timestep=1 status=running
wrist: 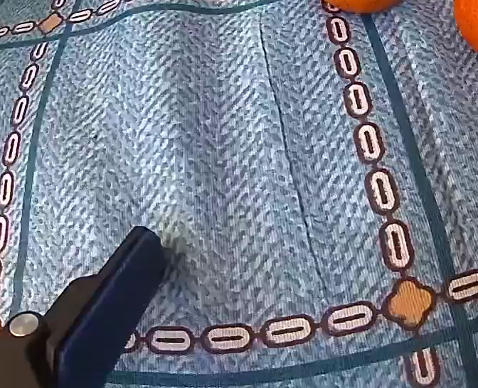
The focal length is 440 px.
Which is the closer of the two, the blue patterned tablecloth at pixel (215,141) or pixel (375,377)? pixel (375,377)
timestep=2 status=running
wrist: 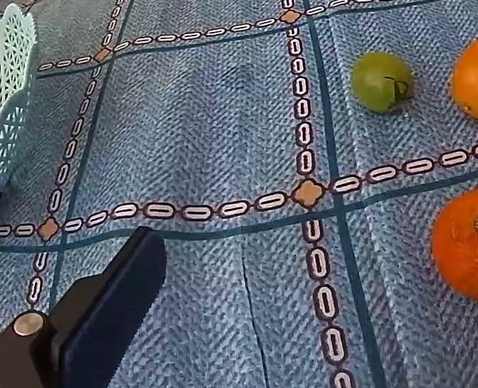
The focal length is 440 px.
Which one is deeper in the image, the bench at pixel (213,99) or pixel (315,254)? the bench at pixel (213,99)
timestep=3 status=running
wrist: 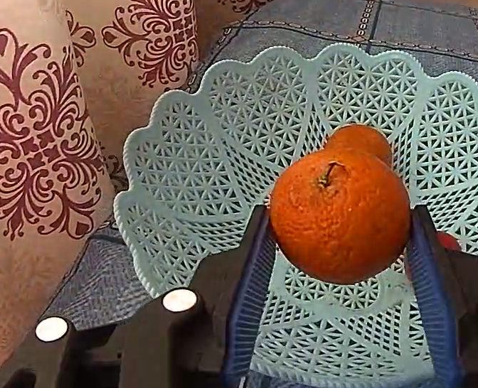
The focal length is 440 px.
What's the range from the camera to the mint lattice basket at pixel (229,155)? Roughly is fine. 26 centimetres
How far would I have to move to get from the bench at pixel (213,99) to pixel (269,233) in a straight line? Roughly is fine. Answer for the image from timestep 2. 8 centimetres
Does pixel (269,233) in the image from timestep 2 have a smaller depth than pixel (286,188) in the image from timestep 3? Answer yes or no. no
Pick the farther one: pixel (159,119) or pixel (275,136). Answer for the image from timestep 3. pixel (275,136)
